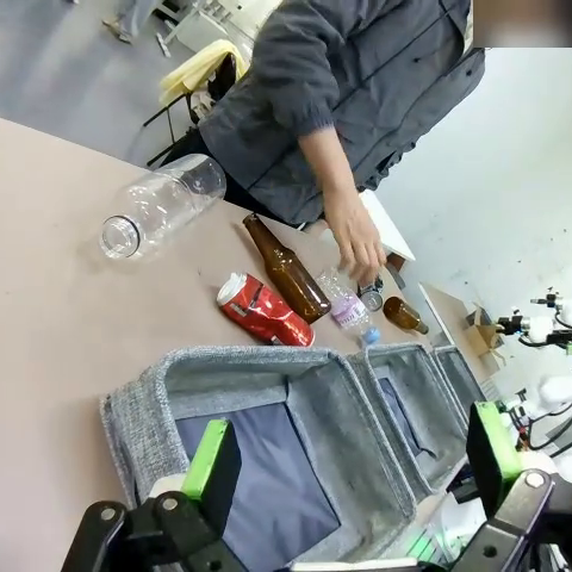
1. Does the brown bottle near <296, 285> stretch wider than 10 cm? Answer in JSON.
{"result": false}
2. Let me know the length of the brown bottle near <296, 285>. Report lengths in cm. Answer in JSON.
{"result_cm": 19.7}
